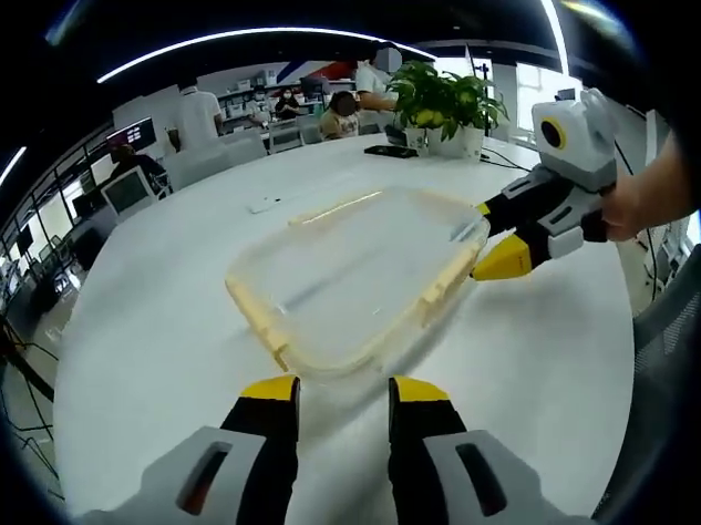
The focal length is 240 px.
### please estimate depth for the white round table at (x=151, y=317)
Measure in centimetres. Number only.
19.2

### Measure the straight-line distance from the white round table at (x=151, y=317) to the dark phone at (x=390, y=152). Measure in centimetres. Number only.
71.2

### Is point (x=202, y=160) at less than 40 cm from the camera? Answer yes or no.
no

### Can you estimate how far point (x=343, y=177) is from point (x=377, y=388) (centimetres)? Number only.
44.0

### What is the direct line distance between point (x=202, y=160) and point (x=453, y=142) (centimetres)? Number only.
93.8

